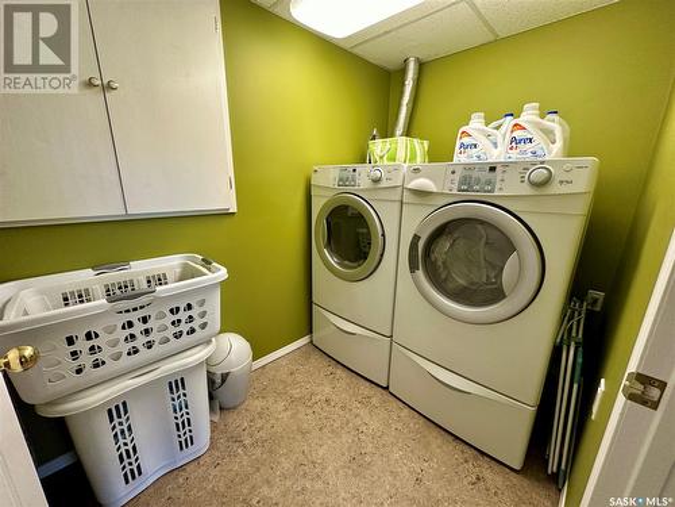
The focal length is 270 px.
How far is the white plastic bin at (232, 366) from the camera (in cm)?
134.0
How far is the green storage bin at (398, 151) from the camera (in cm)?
156.0
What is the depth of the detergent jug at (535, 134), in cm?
106.0
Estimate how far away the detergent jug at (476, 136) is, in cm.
120.9
